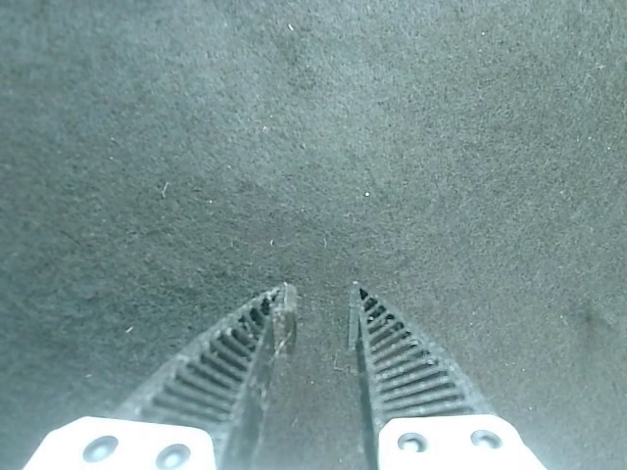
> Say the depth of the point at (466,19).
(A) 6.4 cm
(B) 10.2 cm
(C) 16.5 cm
(C) 16.5 cm
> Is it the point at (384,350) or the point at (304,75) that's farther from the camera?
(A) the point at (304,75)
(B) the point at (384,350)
(A) the point at (304,75)
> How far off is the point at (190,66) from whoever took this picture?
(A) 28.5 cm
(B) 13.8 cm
(B) 13.8 cm
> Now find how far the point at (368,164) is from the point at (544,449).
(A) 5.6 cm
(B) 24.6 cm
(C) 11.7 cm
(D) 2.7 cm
(C) 11.7 cm
